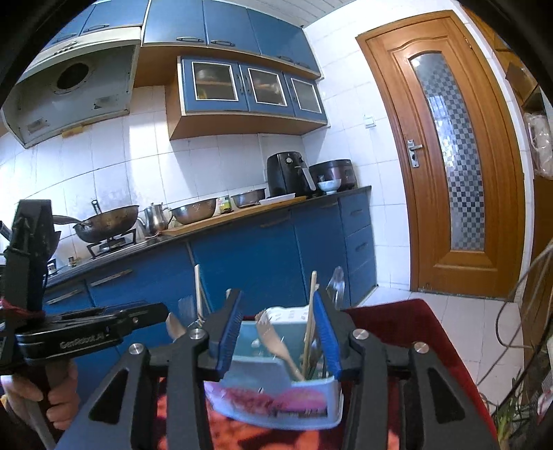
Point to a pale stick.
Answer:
[310,318]

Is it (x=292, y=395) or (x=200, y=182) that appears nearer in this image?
(x=292, y=395)

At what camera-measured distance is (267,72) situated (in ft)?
3.501

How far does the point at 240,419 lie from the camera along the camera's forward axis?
0.214m

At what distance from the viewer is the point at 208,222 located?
0.695m

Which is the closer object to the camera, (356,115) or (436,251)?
(436,251)

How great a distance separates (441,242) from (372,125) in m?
0.919

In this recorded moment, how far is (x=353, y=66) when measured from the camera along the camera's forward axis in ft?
3.604

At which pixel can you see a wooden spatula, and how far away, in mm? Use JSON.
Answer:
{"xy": [277, 343], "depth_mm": 212}

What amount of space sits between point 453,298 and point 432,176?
827 mm

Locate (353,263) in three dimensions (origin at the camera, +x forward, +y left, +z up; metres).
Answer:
(1.300, -0.487, -0.149)

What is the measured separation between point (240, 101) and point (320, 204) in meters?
0.715

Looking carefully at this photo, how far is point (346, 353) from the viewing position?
0.232 feet

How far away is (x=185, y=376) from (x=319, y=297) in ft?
0.253

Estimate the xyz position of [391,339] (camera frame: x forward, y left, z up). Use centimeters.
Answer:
(31.5, -20.7, -17.9)

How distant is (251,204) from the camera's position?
114.5 cm

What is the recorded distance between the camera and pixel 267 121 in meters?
1.200

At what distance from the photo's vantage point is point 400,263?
4.479ft

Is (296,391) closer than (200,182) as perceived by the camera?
Yes
